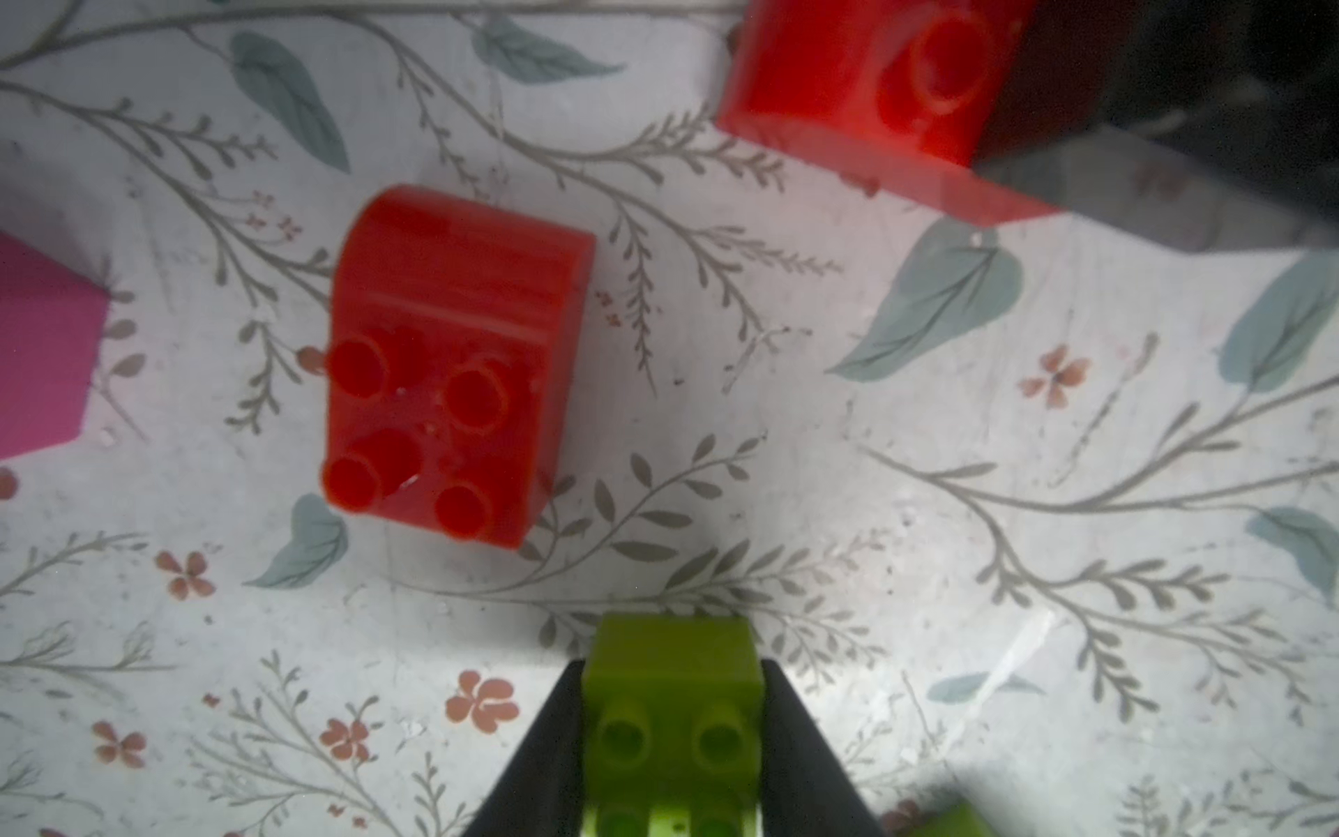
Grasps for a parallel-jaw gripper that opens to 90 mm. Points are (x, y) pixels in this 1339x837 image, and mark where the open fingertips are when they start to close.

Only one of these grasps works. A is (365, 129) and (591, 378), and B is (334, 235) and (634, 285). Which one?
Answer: B

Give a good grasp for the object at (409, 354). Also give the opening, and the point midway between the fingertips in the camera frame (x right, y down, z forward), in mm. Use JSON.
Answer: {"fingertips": [[314, 317], [633, 399]], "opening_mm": 55, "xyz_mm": [-33, -9, 79]}

